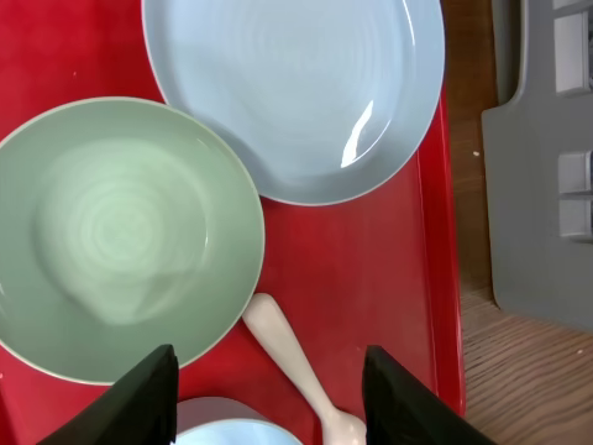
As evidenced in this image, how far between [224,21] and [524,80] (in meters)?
0.203

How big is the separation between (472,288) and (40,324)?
0.297 metres

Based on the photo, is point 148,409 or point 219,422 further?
point 219,422

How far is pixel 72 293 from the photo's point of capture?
0.637 feet

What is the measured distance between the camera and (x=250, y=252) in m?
0.194

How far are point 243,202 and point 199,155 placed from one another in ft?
0.107

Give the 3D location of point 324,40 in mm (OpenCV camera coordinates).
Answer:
(16, -109, 241)

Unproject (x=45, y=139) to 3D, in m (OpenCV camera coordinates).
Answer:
(-0.105, -0.035, 0.160)

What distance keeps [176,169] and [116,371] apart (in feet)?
0.338

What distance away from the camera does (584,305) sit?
0.894ft

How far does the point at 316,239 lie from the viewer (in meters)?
0.254

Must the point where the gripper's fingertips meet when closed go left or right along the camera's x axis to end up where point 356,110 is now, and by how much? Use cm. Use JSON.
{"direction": "right", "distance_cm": 4.4}

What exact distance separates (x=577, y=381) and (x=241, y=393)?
0.353 m

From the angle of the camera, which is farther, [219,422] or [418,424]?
[219,422]

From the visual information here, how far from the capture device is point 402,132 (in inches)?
10.33

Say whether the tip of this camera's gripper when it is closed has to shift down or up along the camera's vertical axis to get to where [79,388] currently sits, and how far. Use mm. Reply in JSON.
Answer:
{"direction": "down", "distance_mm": 52}

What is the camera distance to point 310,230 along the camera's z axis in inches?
9.90

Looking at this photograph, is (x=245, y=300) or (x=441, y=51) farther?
(x=441, y=51)

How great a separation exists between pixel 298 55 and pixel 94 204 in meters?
0.141

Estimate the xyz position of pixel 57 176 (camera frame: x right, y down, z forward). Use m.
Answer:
(-0.115, -0.022, 0.185)

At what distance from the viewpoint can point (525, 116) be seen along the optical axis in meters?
0.281

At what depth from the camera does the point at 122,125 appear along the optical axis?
0.182 m

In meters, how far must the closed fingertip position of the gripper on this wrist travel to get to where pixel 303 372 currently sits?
0.167

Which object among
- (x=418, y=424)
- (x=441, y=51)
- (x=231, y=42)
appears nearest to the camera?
(x=418, y=424)

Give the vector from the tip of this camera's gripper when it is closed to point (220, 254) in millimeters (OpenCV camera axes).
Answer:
(-35, -17, 119)

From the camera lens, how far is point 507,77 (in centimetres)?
30.0

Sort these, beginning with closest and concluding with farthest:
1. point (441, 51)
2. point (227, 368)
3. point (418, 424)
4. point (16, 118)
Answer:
point (418, 424) → point (16, 118) → point (227, 368) → point (441, 51)
